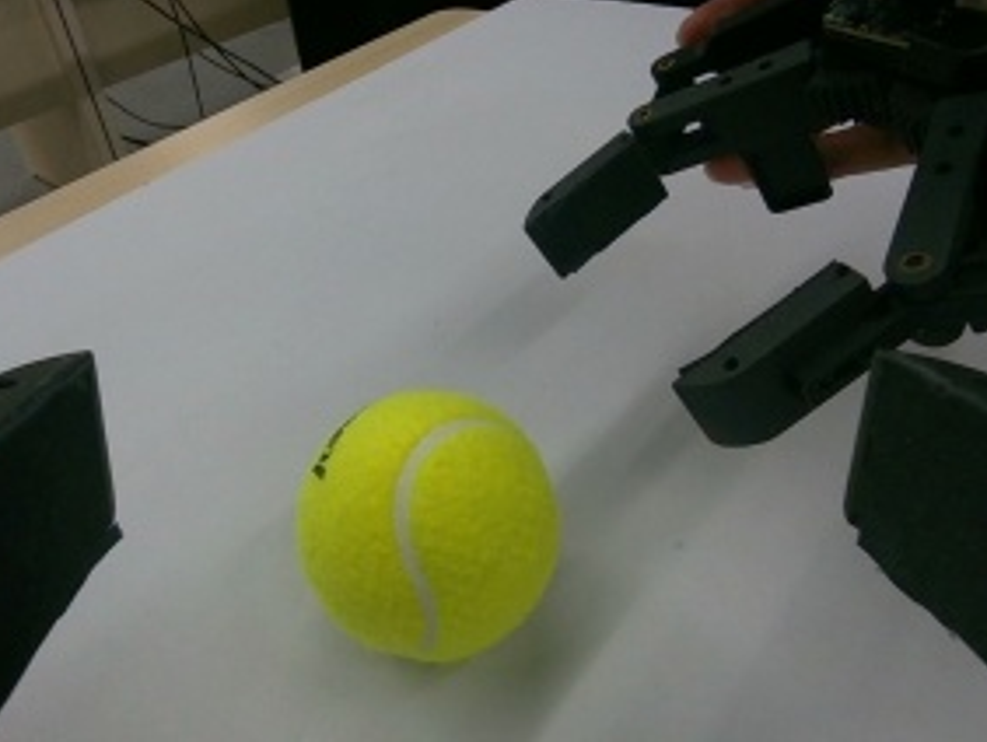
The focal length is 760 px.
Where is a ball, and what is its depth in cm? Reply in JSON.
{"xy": [428, 523], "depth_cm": 16.9}
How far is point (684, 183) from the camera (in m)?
0.40
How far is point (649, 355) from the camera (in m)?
0.29
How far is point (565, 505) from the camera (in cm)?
24.1
